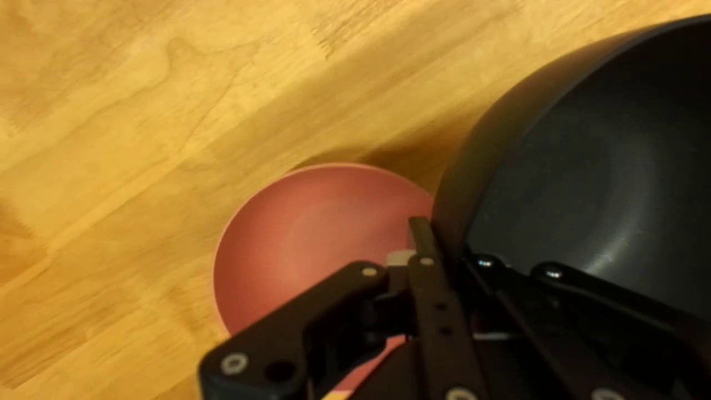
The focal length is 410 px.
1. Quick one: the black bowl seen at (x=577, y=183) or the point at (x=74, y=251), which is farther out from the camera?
the point at (x=74, y=251)
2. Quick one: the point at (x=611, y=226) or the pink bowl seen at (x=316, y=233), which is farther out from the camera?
the pink bowl seen at (x=316, y=233)
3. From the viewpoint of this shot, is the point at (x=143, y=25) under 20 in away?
yes
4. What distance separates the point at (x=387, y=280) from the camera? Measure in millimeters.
123 mm
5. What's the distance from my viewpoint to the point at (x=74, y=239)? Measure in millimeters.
330 mm
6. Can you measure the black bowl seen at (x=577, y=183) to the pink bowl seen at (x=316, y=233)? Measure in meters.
0.185 m
